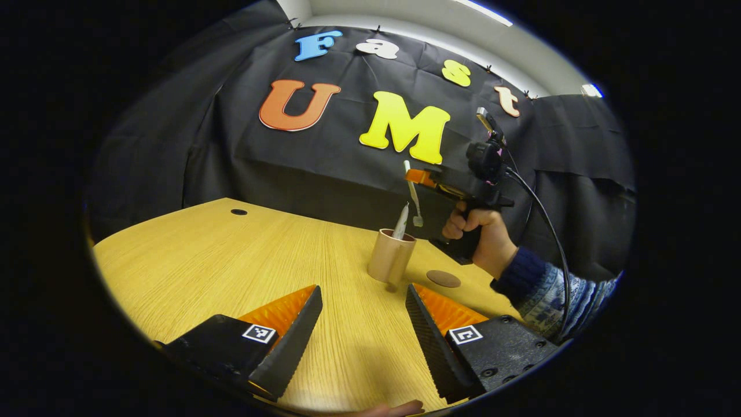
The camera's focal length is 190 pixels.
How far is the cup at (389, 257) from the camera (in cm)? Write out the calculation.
True size ~ 6.7 cm
Edges: (372, 251), (407, 263)
Size in pixels = sqrt((407 - 372)**2 + (263 - 251)**2) = 37 px
Distance = focal length * true size / size in pixels = 190 * 6.7 / 37 = 34.4 cm
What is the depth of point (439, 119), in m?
0.683
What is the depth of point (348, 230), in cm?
63.5
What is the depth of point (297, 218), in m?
0.623
